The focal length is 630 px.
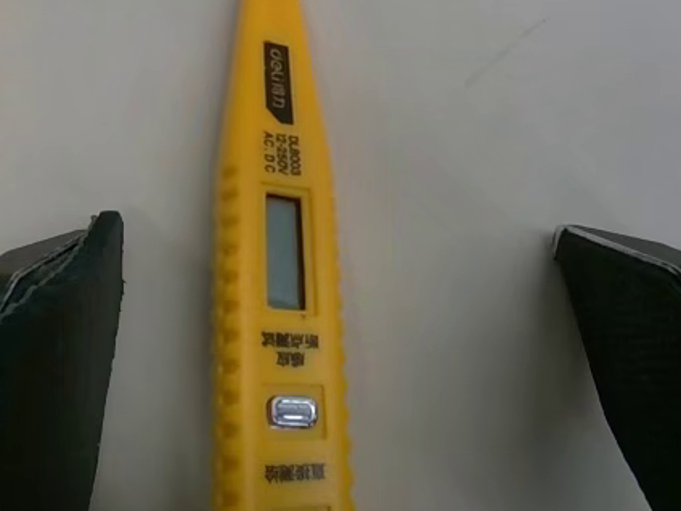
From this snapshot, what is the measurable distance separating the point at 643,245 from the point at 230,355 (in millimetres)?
57

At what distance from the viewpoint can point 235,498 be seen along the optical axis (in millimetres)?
77

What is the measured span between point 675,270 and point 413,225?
0.137 ft

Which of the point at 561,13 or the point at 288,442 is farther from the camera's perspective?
the point at 561,13

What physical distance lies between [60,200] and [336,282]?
50 millimetres

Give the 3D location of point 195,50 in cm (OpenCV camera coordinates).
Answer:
(-2.7, -3.8, 11.6)

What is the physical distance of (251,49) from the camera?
10.1 cm

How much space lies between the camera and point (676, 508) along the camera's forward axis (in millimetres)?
74

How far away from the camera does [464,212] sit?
10.7cm

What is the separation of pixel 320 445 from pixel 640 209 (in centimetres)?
6.7

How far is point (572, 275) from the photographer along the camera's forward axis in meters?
0.10

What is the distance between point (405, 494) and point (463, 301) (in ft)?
0.10

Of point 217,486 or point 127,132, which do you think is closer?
point 217,486

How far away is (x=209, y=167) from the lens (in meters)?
0.11

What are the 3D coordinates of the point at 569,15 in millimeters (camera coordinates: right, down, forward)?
(44, -46, 120)

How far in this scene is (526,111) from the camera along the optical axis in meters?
0.11

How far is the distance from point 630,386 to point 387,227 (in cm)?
4.3

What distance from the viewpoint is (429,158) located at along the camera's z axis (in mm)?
110

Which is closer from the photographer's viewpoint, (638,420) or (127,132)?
(638,420)

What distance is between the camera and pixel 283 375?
0.273ft

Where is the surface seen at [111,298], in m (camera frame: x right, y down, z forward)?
(-0.032, 0.006, 0.087)
